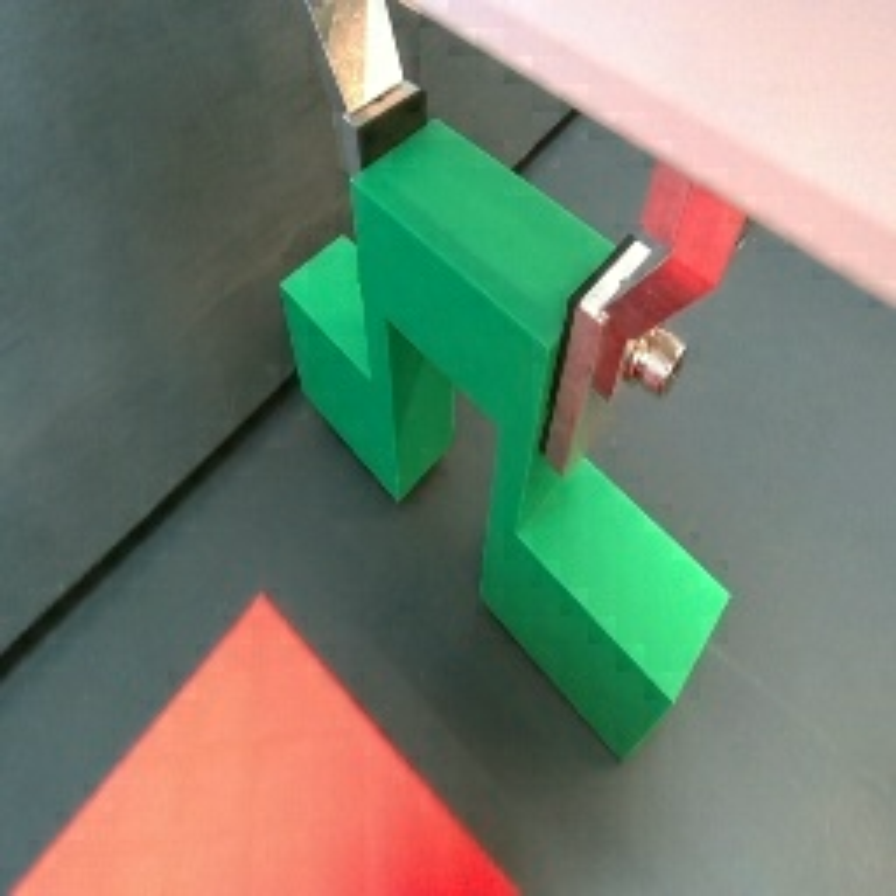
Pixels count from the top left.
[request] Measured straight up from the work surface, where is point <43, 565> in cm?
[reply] 1.9
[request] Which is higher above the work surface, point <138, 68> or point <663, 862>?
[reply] point <138, 68>
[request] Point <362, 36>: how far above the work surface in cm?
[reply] 11.9
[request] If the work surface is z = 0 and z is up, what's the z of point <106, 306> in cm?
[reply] 5.2
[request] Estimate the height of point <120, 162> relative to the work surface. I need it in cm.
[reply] 7.5
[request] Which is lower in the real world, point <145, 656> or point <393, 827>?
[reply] point <145, 656>
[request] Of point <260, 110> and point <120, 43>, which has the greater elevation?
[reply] point <120, 43>
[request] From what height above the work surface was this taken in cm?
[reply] 17.8
